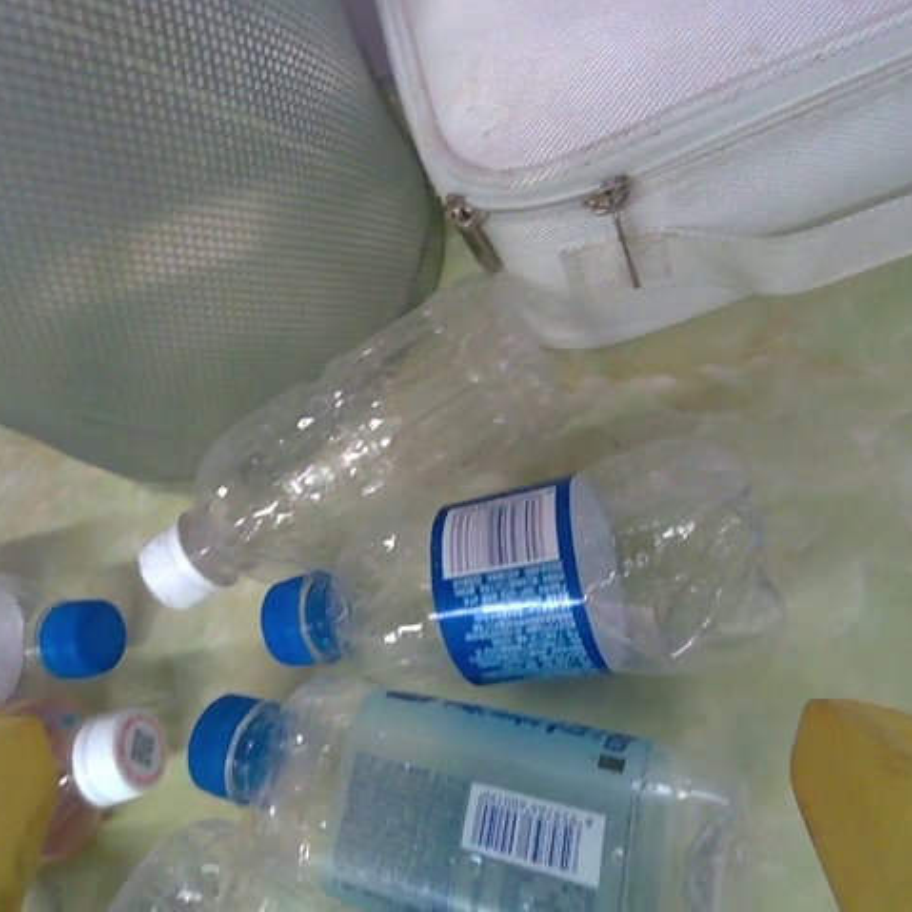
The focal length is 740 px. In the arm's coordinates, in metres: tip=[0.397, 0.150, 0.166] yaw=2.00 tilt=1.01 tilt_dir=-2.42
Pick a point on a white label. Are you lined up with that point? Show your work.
White label: at (547, 836)
Where the gripper would land if lowered straight down: (596, 796)
Gap right in the image ~ -0.012 m
Gap up in the image ~ -0.008 m
Image right, in the arm's axes = (cos(yaw), sin(yaw)) = (cos(2.00), sin(2.00)) = (-0.416, 0.909)
Image up, in the arm's axes = (-sin(yaw), cos(yaw)) = (-0.909, -0.416)
Move = gap right * image right + gap up * image up = -0.012 * (-0.416, 0.909) + (-0.008) * (-0.909, -0.416) = (0.012, -0.008) m
Goal = tip + move = (0.397, 0.150) + (0.012, -0.008) = (0.409, 0.142) m
Length of the move = sqrt(0.012**2 + (-0.008)**2) = 0.014 m
Lined up (within 0.02 m)? 0.014 < 0.02, so yes
